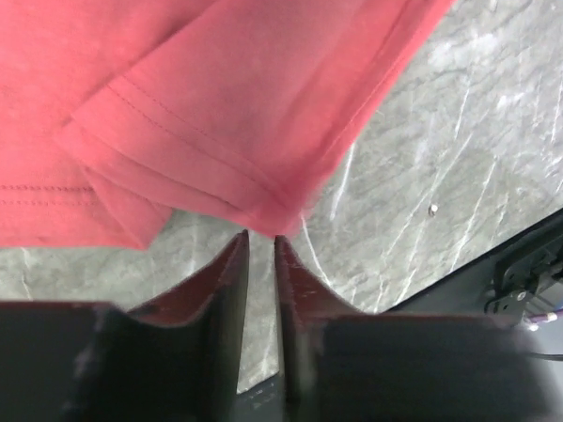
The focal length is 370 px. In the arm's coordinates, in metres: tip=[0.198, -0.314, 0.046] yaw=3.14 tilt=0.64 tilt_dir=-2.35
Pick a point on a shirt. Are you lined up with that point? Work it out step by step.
Shirt: pixel (211, 84)
Where the gripper would land if lowered vertically: (234, 211)
Error right in the picture ≈ -0.010 m
Error up in the picture ≈ 0.060 m
Picture right, in the arm's axes = (cos(yaw), sin(yaw)) = (cos(3.14), sin(3.14)) = (-1.000, 0.002)
Picture up, in the arm's axes = (-sin(yaw), cos(yaw)) = (-0.002, -1.000)
Move = error right * picture right + error up * picture up = -0.010 * (-1.000, 0.002) + 0.060 * (-0.002, -1.000) = (0.010, -0.060) m
Goal = tip + move = (0.198, -0.314) + (0.010, -0.060) = (0.208, -0.374) m
Length of the move = sqrt(0.010^2 + (-0.060)^2) = 0.061 m
Lined up (within 0.02 m)? 0.061 >= 0.02, so no
